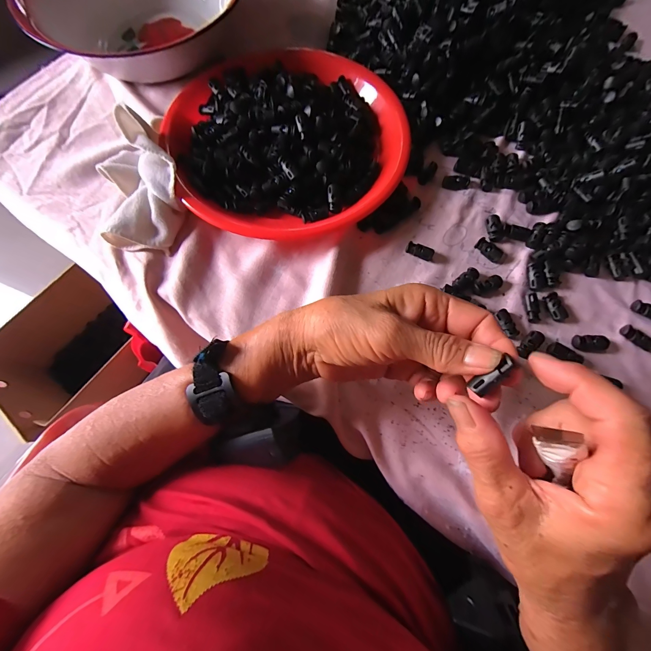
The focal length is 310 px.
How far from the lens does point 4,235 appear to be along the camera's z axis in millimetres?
1066

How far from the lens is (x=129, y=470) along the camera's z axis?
0.734 ft

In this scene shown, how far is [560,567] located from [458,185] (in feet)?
1.079

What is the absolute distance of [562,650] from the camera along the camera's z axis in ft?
0.531

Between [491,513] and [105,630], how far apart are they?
0.188 metres

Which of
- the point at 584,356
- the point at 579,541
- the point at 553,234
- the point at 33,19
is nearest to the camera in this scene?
the point at 579,541

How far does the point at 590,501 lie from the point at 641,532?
1.7 cm

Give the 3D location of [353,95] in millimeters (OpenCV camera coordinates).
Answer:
(33, -267, 356)

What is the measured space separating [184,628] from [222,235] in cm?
29.6

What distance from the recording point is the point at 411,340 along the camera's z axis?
0.571ft

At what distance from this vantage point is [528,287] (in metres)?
0.301

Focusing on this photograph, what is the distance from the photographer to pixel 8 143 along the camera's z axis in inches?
13.76

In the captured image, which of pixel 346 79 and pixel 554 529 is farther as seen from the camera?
pixel 346 79

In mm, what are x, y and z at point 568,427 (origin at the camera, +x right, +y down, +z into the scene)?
(127, 53, 160)

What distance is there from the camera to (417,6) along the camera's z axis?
35.1 cm

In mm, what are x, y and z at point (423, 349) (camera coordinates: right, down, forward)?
(56, 14, 174)

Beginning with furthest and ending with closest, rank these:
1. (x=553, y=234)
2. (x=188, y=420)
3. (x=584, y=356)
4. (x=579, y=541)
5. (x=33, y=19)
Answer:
(x=33, y=19), (x=553, y=234), (x=584, y=356), (x=188, y=420), (x=579, y=541)

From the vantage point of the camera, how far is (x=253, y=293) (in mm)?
300

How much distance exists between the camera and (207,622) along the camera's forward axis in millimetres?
137

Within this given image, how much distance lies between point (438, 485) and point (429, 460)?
2.1cm

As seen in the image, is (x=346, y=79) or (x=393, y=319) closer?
(x=393, y=319)

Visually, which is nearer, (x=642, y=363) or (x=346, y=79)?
(x=642, y=363)

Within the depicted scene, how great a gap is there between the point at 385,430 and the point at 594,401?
0.507ft
